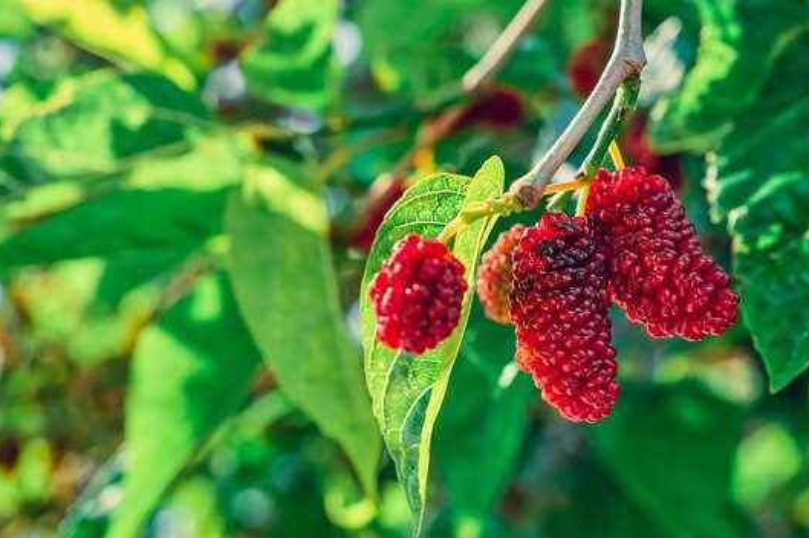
What is the longest measurement of the berry cluster at (566, 288)?
A. 4.2 centimeters
B. 27.8 centimeters
C. 7.9 centimeters
D. 14.8 centimeters
A. 4.2 centimeters

I'm curious how wide the ripe red mulberry at (565, 317) is.
1.1 centimeters

Before I go further, how long is the berry stalk at (604, 139)?
A. 3.8 centimeters
B. 1.8 centimeters
B. 1.8 centimeters

The ripe red mulberry at (565, 317): how long?
A. 5.4 centimeters
B. 11.6 centimeters
C. 2.5 centimeters
C. 2.5 centimeters

